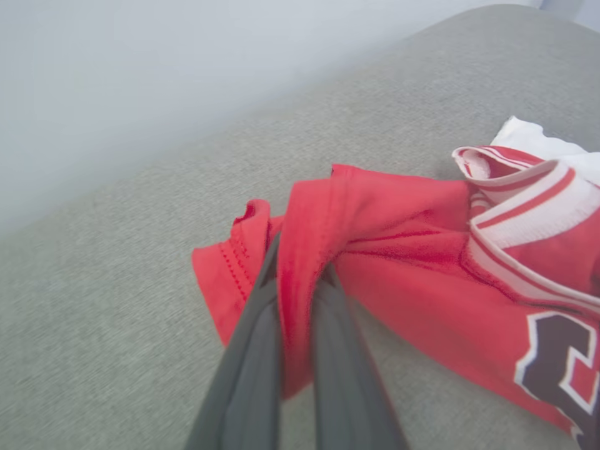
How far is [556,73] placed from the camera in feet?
0.990

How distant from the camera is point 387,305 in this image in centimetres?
11.5

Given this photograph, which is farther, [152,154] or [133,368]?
[152,154]

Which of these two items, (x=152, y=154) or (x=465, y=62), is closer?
(x=465, y=62)

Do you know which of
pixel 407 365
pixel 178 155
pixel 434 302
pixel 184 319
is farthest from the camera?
pixel 178 155

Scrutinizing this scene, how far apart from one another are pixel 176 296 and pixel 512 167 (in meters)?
0.227

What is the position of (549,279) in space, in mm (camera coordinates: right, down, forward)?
(95, 21, 112)

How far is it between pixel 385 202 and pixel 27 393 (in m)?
0.227

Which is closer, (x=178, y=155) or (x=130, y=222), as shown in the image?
(x=130, y=222)

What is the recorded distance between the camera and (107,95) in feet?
1.178

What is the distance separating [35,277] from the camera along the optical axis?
223mm

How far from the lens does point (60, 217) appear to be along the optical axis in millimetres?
260

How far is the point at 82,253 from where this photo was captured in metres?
0.230

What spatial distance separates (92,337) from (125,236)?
7.4cm

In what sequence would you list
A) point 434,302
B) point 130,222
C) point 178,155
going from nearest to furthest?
point 434,302 < point 130,222 < point 178,155

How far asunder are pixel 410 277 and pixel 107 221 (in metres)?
0.238

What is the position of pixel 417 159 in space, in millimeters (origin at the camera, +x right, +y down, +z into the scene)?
(95, -53, 243)

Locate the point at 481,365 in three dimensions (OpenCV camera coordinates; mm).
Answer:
(69, 53, 113)

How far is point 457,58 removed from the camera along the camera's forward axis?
329 mm

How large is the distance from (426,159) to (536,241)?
14.3 centimetres

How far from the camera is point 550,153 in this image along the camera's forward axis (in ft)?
0.739

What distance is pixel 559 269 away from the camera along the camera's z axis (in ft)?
0.361

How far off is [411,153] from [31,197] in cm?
45.4
